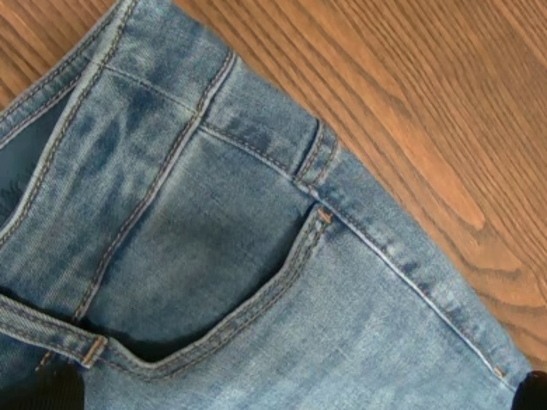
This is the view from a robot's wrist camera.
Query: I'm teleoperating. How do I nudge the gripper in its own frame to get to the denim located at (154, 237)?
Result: Go 2.5 in to the left, 0.8 in down and 4.3 in forward.
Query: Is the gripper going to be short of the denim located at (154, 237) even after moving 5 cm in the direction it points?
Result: Yes.
